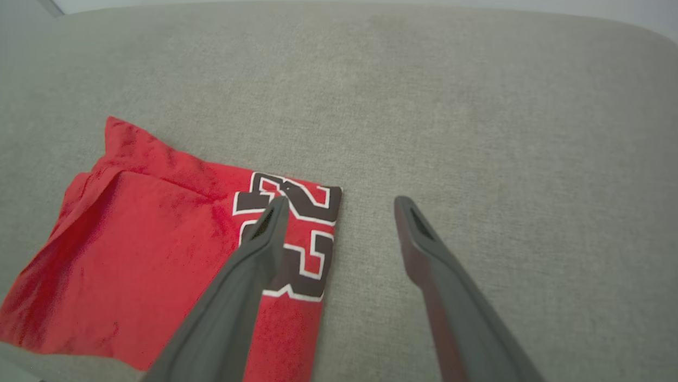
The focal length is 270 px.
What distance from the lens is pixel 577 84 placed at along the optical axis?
0.838ft

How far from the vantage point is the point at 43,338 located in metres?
0.170

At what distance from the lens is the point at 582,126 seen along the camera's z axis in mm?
229

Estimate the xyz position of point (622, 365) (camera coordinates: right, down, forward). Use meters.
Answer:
(0.176, 0.108, 0.154)

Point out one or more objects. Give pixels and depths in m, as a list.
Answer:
- black number (317,206): 0.186 m

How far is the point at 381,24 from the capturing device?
329 millimetres

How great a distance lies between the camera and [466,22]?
32.4cm

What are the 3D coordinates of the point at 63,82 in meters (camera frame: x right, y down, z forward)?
(-0.352, -0.138, 0.320)

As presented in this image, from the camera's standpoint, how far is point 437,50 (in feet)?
0.955

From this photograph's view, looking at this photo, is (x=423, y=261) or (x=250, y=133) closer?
(x=423, y=261)

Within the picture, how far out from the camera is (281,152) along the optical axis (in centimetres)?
23.2

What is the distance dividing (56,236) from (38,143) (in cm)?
18.6

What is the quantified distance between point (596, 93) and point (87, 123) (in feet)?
1.716

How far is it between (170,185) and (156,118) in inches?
4.44

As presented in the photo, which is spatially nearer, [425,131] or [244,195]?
[244,195]

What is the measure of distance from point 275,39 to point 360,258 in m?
0.286

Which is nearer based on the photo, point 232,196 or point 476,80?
point 232,196

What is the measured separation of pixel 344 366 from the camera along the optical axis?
0.167m
